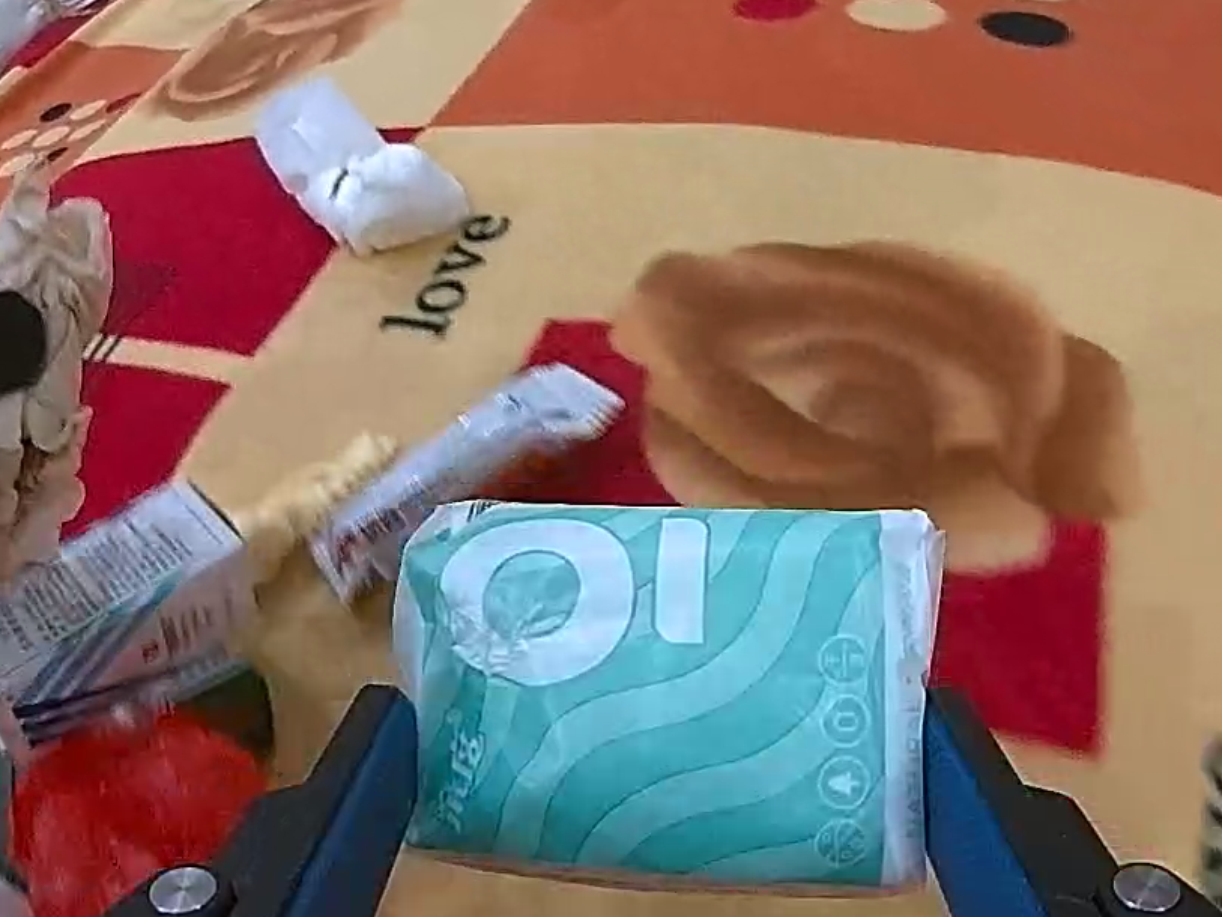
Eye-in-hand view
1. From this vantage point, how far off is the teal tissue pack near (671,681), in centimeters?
The camera is 10cm from the teal tissue pack near (671,681).
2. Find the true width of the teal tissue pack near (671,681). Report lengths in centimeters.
That'd be about 6cm.
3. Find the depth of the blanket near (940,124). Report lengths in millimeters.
About 282mm.
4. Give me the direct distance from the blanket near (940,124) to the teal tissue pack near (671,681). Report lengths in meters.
Roughly 0.25m.
